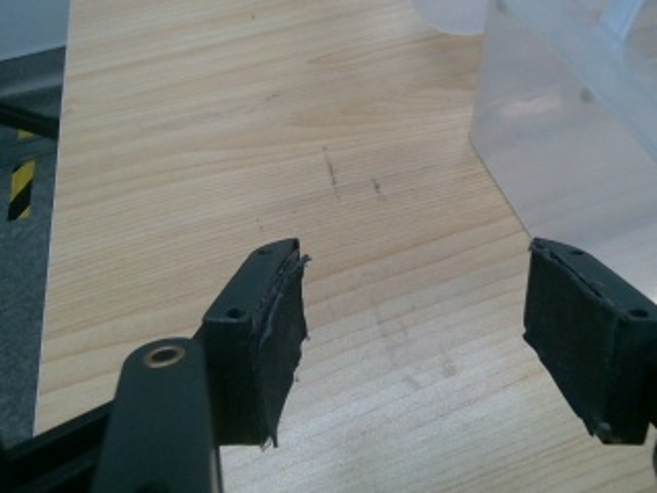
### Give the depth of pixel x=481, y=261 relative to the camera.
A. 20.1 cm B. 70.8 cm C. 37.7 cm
A

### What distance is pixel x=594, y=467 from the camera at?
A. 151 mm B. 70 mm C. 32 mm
A

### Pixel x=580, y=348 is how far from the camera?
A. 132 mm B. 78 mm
B

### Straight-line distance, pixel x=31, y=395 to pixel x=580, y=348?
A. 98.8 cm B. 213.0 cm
A

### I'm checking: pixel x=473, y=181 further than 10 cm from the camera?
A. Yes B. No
A

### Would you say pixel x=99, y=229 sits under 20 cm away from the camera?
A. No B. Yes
A

